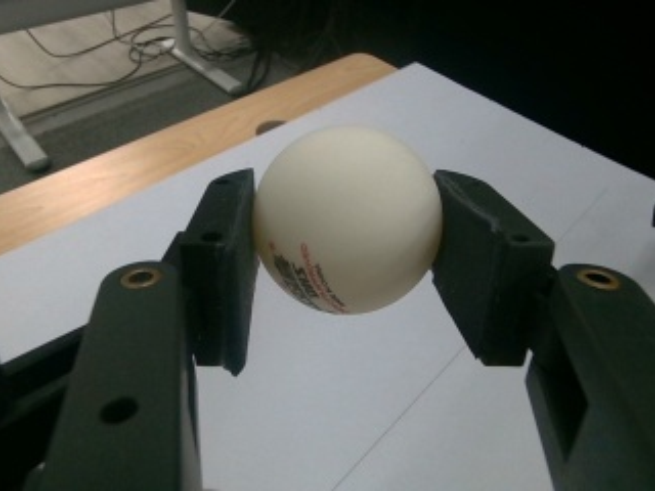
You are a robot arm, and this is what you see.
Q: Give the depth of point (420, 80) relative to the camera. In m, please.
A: Around 0.607 meters.
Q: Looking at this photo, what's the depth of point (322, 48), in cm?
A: It's 160.3 centimeters away.
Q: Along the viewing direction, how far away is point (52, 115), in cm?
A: That's 163.5 centimeters.
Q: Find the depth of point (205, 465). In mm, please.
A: About 259 millimeters.
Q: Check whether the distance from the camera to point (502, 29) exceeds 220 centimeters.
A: no
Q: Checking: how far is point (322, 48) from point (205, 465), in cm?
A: Approximately 158.8 centimeters.
